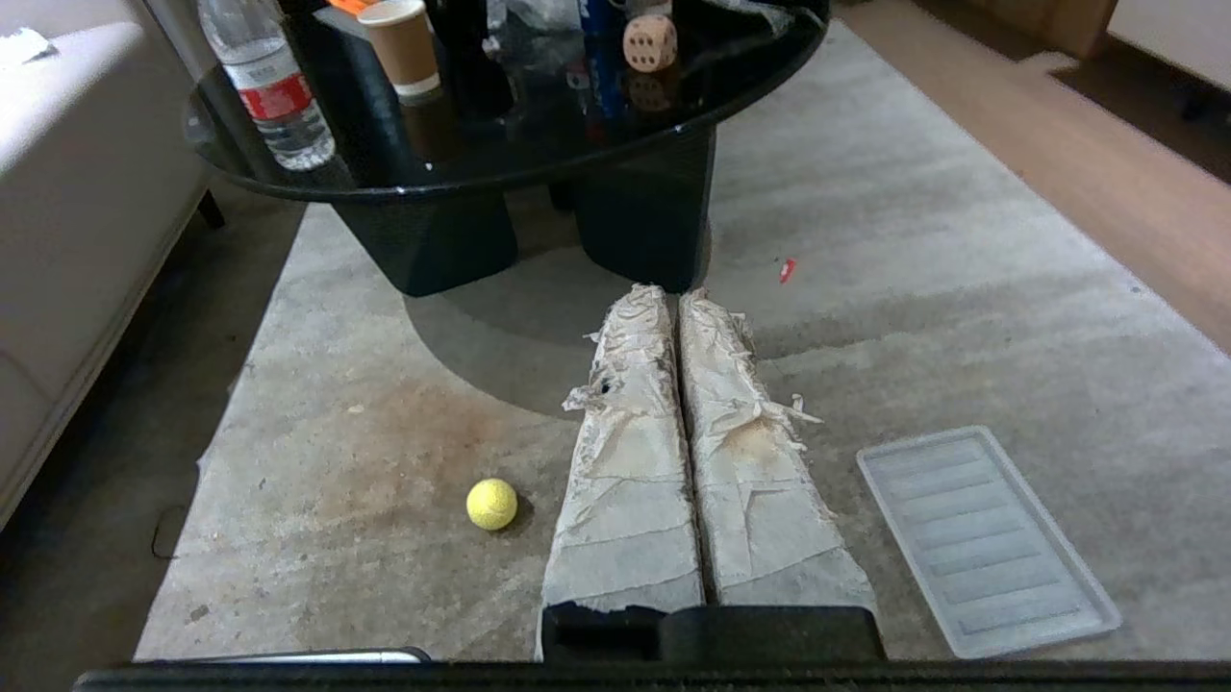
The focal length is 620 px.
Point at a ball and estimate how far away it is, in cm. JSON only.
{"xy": [490, 503], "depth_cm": 80.2}
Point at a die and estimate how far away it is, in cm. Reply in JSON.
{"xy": [650, 43], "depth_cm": 72.1}
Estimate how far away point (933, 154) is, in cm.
131.6
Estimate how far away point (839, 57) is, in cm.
168.8
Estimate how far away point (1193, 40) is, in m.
1.21
